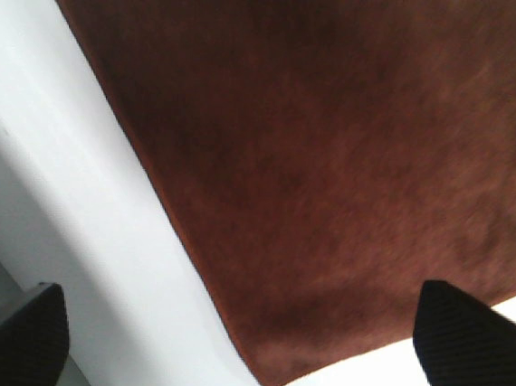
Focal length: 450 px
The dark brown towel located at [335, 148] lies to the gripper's right.
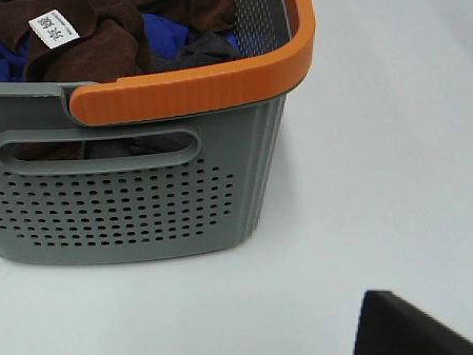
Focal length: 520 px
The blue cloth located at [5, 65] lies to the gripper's left.
